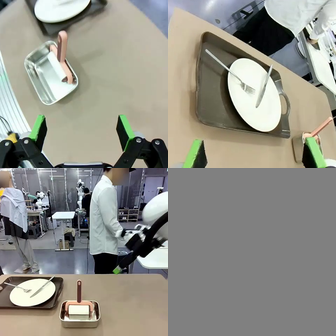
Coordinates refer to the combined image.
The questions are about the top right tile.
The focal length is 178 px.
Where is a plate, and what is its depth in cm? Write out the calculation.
Pixel: (254, 95)
Endpoints: (235, 61), (273, 128)
Apparent size = sqrt((273 - 235)^2 + (128 - 61)^2) = 77 px
True size ≈ 25.0 cm
Depth = focal length * true size / apparent size = 178 * 25.0 / 77 = 57.8 cm
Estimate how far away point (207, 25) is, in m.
0.55
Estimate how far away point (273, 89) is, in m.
0.66
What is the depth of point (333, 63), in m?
2.12
